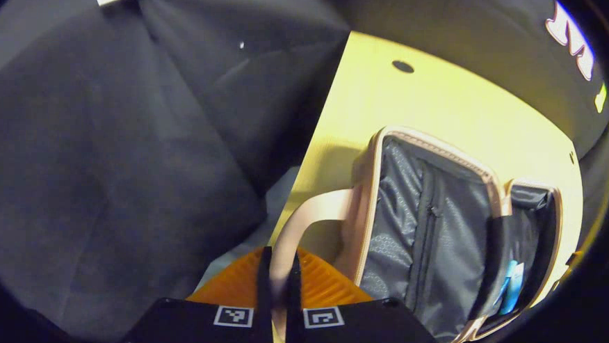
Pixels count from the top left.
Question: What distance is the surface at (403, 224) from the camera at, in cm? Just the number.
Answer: 20.5

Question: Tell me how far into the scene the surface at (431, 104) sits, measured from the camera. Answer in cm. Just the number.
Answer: 38.9

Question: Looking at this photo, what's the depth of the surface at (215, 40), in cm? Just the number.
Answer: 37.7

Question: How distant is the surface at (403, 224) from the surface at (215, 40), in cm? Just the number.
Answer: 50.3

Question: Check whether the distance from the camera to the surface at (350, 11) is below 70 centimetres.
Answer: Yes.

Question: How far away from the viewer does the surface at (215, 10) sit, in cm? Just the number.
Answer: 31.8

